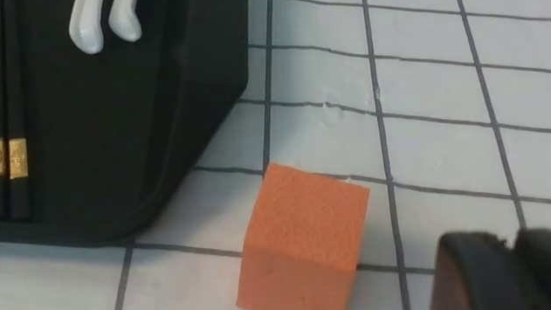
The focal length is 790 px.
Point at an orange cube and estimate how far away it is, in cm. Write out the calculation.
Pixel: (305, 244)
Opposite edges: (246, 235), (357, 261)
Size in the image = sqrt((357 - 246)^2 + (261 - 235)^2) = 114 px
True size ≈ 3.3 cm
Distance = focal length * true size / size in the image = 790 * 3.3 / 114 = 22.9 cm
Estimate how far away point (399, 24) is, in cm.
37.3
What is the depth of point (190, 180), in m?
0.302
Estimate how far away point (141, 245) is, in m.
0.280
